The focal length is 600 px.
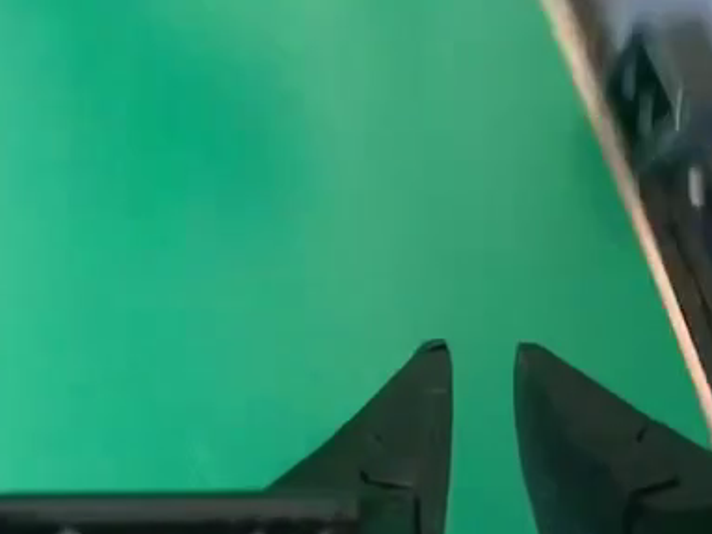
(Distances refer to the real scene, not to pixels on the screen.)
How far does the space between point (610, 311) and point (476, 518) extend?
0.086 m

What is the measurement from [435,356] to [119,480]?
0.150 m

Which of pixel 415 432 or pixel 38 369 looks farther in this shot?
pixel 38 369

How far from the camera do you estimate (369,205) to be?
0.225m

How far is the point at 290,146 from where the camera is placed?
23.3 centimetres

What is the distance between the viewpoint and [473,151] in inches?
8.98

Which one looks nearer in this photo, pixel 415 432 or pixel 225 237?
pixel 415 432

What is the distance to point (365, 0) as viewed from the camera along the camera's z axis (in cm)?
24.9

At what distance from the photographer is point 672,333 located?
20.6 centimetres

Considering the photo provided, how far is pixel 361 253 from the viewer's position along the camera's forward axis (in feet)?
0.721

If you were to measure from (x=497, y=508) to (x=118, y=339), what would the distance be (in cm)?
14.0

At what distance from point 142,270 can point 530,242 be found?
14.0 cm

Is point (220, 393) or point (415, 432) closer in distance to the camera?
point (415, 432)

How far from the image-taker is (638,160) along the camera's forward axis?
8.56 inches

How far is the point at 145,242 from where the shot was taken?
22.6 cm

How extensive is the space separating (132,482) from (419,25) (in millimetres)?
199

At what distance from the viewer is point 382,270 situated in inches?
8.57

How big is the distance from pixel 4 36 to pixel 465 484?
245 millimetres

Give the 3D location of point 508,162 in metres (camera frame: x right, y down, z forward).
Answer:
(0.059, -0.040, 0.226)

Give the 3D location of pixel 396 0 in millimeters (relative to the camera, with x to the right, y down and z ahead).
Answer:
(17, -110, 248)

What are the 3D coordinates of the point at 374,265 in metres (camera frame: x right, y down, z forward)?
(0.007, -0.001, 0.219)
